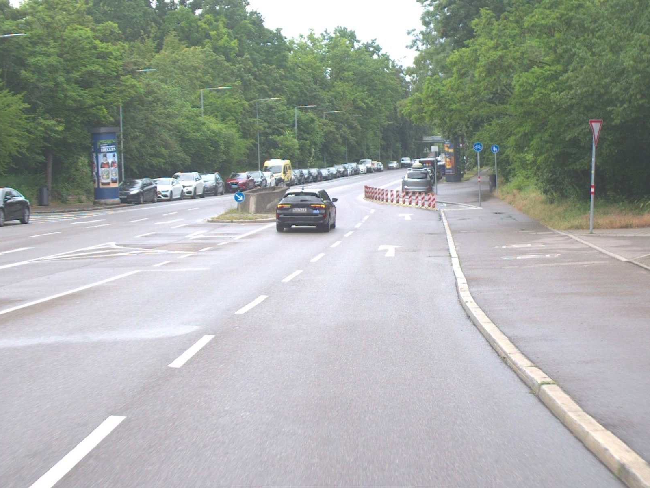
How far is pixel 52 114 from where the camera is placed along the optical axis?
235ft

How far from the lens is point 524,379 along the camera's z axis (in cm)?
1254

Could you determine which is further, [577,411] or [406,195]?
[406,195]

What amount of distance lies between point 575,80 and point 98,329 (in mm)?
32231

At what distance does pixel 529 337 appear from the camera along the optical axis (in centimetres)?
1516

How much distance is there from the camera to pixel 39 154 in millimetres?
72518

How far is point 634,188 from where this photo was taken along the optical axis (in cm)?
4989

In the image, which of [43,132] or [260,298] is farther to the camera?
[43,132]

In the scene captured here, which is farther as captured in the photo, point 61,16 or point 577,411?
point 61,16

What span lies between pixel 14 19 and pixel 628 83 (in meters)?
40.1

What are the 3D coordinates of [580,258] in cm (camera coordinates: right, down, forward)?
(531, 29, 2888)

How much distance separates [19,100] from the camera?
67564 millimetres

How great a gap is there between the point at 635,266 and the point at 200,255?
1155 centimetres

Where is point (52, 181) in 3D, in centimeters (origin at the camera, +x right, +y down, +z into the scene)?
(-1453, -328, 7430)

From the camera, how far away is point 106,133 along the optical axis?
74997 mm

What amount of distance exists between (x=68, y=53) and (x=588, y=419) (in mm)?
68900

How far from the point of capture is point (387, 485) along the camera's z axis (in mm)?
7720

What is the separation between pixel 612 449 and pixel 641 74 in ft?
116

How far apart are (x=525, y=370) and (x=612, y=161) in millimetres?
33004

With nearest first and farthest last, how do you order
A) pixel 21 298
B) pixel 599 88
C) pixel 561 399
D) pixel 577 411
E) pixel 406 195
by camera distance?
1. pixel 577 411
2. pixel 561 399
3. pixel 21 298
4. pixel 599 88
5. pixel 406 195

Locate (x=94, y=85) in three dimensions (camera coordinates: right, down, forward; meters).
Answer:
(-12.52, -8.55, 75.54)

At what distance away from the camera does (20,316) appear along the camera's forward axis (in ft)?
59.7

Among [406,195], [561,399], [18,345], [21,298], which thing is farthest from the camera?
[406,195]
